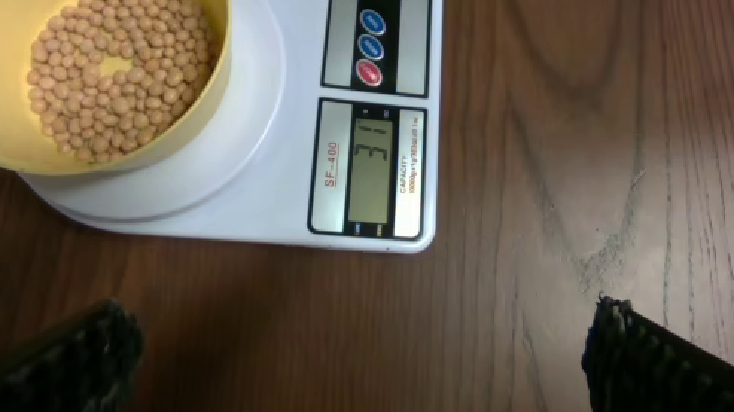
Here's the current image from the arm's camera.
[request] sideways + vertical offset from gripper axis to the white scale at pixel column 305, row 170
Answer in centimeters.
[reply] Left 2.9 centimeters / down 3.5 centimeters
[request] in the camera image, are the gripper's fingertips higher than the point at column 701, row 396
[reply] Yes
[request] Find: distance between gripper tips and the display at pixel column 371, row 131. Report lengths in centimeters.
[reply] 15.7 centimeters
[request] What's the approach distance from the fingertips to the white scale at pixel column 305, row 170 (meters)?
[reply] 0.140 meters
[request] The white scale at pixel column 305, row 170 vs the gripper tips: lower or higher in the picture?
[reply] Higher
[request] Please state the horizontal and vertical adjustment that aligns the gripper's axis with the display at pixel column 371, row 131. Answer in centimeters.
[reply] Right 0.3 centimeters / down 2.1 centimeters
